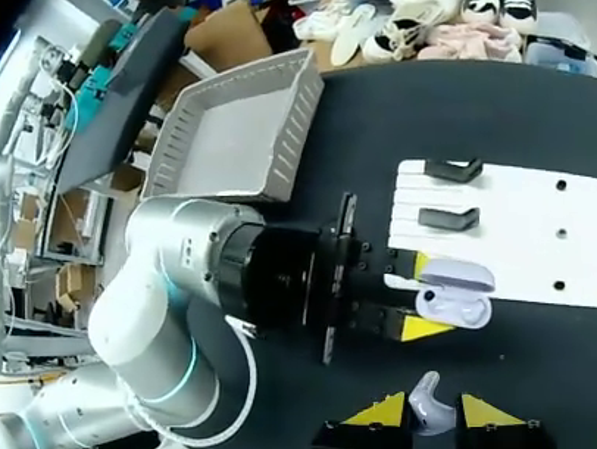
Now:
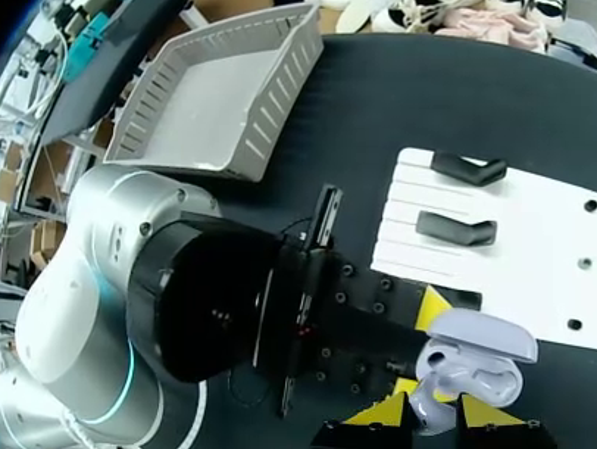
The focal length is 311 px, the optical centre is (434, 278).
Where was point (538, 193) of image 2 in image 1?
[513, 181]
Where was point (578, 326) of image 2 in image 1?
[562, 286]
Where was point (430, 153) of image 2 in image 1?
[422, 162]
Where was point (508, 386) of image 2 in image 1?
[478, 309]
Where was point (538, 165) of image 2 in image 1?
[512, 158]
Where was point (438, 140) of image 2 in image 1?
[429, 150]
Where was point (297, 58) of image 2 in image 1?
[304, 97]
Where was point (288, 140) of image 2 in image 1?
[306, 165]
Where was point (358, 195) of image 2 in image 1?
[369, 201]
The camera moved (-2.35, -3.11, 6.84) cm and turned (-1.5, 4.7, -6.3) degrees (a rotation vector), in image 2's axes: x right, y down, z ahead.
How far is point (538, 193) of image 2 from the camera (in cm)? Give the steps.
In image 1: (513, 181)
Lens distortion: too large to triangulate
Estimated depth ≈ 28.8 cm
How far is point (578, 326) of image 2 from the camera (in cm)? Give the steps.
In image 1: (562, 286)
Lens distortion: too large to triangulate
Estimated depth ≈ 27.2 cm
